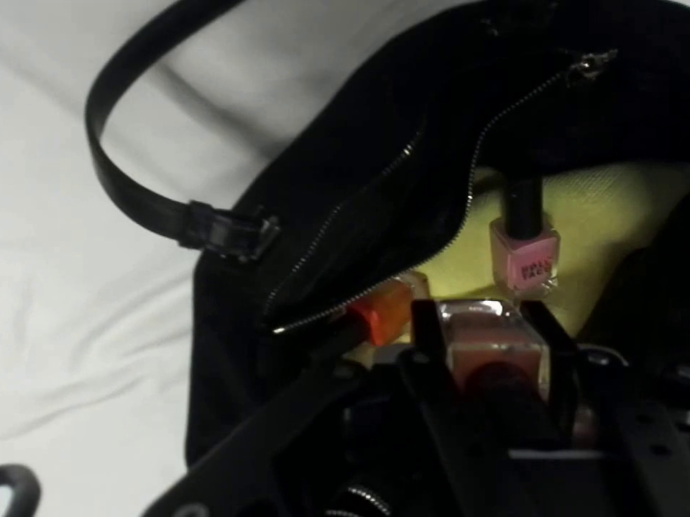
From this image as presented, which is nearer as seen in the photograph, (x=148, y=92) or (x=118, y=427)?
(x=148, y=92)

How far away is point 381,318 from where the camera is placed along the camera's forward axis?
0.898 ft

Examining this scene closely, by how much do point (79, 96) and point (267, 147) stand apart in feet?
0.319

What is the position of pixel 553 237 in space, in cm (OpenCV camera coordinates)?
(10.1, -1.0, 25.0)

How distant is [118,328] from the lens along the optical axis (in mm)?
354

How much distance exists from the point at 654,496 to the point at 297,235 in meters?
0.170

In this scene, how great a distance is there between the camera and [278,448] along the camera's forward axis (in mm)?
95

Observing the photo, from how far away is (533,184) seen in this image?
0.801 feet

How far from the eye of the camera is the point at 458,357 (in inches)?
5.34

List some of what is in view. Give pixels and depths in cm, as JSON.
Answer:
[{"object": "pink bottle", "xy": [525, 262], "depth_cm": 25.6}, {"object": "reddish bottle", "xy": [493, 347], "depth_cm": 13.5}, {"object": "orange bottle", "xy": [388, 313], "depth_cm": 27.6}, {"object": "black bag", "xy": [346, 194], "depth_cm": 22.4}]

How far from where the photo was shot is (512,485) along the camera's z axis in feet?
0.248

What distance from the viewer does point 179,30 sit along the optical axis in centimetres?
25.4

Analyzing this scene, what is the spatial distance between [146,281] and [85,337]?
6.6 centimetres

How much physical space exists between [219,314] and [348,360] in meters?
0.097

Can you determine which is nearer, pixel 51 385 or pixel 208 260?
pixel 208 260

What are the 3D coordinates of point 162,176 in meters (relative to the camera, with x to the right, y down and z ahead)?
(-0.101, -0.046, 0.303)

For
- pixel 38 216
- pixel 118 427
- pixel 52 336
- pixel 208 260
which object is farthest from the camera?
pixel 118 427

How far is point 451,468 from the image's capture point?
8.2 centimetres
